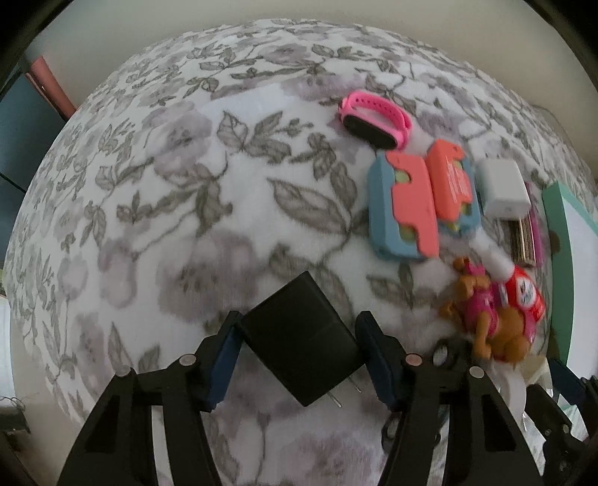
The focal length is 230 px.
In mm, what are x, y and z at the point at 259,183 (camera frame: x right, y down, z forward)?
(-26, -49, 145)

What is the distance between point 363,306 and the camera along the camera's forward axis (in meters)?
0.12

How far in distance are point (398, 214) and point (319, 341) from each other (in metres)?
0.08

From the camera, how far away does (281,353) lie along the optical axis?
90 mm

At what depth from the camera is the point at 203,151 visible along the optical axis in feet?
0.52

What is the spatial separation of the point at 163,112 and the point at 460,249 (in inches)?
12.22

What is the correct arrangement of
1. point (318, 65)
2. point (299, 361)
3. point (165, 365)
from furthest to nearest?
point (318, 65), point (165, 365), point (299, 361)

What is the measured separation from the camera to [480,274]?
0.10m

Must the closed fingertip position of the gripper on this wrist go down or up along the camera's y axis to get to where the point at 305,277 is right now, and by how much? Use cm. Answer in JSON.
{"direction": "up", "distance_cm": 2.6}

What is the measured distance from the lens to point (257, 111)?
0.546 feet

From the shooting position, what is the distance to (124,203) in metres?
0.15

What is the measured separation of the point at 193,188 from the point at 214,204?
0.02 meters

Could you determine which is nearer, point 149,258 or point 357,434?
point 357,434

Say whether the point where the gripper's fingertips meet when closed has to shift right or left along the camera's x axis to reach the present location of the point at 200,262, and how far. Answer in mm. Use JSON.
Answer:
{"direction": "left", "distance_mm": 58}

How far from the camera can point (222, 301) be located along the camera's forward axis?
12.2 centimetres

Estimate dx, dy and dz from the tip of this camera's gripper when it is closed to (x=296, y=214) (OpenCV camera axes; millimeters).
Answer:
(-1, -60, 6)

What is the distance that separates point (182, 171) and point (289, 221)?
98 millimetres

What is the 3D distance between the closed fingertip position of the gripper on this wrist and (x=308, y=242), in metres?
0.04

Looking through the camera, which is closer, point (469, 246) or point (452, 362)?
point (452, 362)

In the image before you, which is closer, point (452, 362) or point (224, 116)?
point (452, 362)

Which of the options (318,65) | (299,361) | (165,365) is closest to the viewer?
(299,361)

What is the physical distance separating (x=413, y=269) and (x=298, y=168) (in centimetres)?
9.9

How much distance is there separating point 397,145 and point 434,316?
0.394 ft

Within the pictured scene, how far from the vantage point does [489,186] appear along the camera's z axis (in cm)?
11.9

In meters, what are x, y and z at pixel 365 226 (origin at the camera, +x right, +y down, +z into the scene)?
(0.041, -0.018, 0.132)

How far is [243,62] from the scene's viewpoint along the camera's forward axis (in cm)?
21.3

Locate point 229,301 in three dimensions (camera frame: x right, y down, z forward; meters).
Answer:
(-0.038, 0.025, 0.122)
